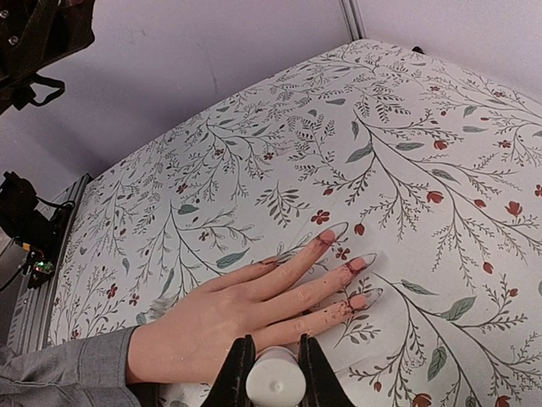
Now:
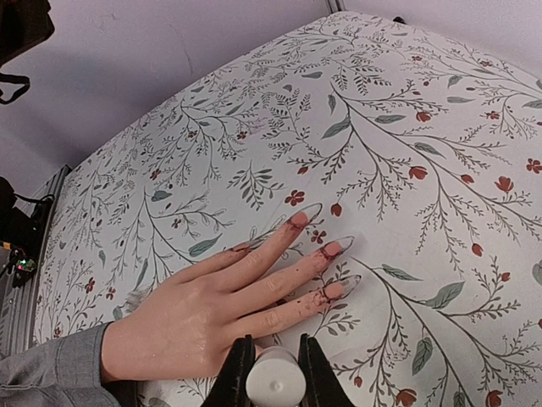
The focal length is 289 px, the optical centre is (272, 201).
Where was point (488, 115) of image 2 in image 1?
[500, 144]
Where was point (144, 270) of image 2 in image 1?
[170, 279]
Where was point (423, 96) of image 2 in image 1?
[441, 125]
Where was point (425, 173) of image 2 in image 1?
[441, 197]
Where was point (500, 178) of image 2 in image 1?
[510, 203]
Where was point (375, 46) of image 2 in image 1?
[395, 75]
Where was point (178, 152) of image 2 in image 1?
[205, 168]
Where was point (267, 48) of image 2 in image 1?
[291, 73]
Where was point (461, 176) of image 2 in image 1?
[474, 201]
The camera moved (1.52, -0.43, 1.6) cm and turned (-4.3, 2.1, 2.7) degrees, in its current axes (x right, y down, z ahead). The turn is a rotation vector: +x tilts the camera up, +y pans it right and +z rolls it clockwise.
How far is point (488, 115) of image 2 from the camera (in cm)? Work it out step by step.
Same point in image 1: (500, 144)
Lens distortion: too large to triangulate
Depth by eye ≈ 21.6 cm
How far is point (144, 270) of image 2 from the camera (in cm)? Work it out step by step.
Same point in image 1: (170, 279)
Lens distortion: too large to triangulate
Depth by eye ≈ 25.7 cm
